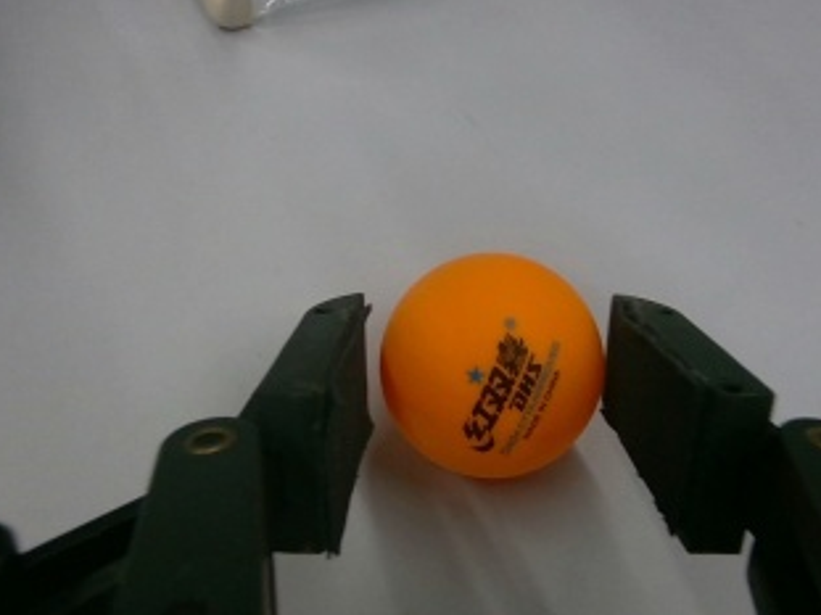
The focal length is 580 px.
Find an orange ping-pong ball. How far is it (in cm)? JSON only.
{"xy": [489, 368], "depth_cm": 8.1}
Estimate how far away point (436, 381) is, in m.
0.082
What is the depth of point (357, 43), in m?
0.168
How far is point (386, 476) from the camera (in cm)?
11.3
